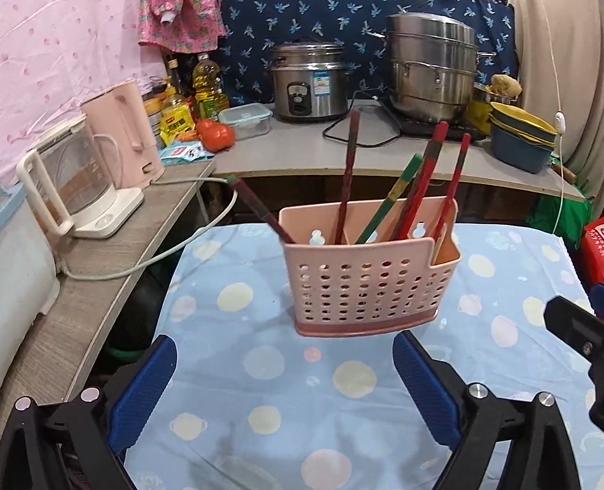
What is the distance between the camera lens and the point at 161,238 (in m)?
0.41

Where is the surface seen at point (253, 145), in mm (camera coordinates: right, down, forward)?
(-128, -271, 709)

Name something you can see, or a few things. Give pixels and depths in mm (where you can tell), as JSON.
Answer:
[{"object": "pink jug", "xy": [124, 133], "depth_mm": 444}, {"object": "blue dotted tablecloth", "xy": [282, 435], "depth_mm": 232}, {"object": "pink perforated utensil basket", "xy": [367, 287], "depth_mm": 263}, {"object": "glass kettle", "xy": [69, 187]}, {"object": "side shelf", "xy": [95, 304], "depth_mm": 296}]

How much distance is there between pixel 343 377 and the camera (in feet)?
0.91

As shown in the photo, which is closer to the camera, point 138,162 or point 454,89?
point 138,162

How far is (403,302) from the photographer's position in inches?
11.22

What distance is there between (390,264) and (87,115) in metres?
0.59

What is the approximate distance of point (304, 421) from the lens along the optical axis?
24.3 cm

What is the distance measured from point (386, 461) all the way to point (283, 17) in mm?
1209

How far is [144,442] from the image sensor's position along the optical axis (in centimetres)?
21.7

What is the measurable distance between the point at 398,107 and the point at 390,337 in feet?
2.25

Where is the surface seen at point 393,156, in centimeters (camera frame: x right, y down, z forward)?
(21.9, -21.0, 61.2)

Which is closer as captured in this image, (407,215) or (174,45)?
(407,215)

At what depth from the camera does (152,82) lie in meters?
0.78

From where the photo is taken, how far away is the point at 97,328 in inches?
10.51

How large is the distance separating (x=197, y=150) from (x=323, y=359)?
0.58m

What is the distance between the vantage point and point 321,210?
0.28 metres

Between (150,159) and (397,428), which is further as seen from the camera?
(150,159)
